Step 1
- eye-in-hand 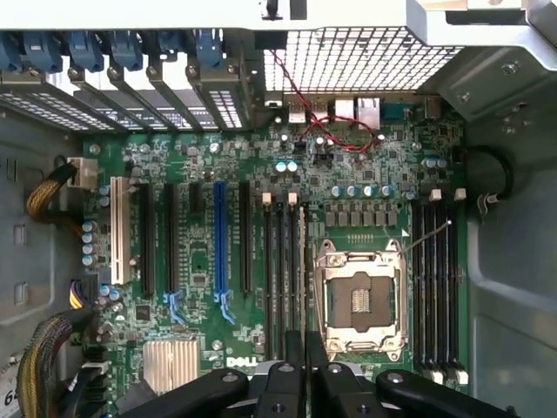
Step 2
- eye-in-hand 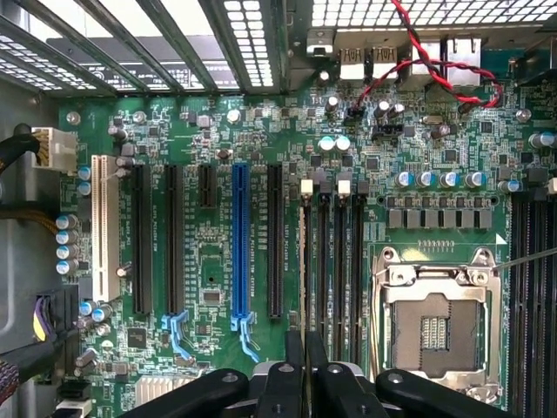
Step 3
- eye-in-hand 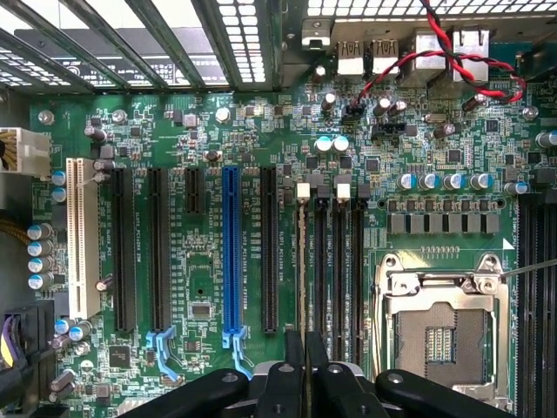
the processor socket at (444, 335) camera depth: 192 mm
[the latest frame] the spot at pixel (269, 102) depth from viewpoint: 193 mm
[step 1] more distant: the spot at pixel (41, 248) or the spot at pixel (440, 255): the spot at pixel (440, 255)
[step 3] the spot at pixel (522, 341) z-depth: 192 mm
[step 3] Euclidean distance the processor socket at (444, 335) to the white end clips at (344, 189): 102 mm
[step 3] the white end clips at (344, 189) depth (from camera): 174 mm
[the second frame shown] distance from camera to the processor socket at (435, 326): 204 mm
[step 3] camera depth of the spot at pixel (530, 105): 189 mm
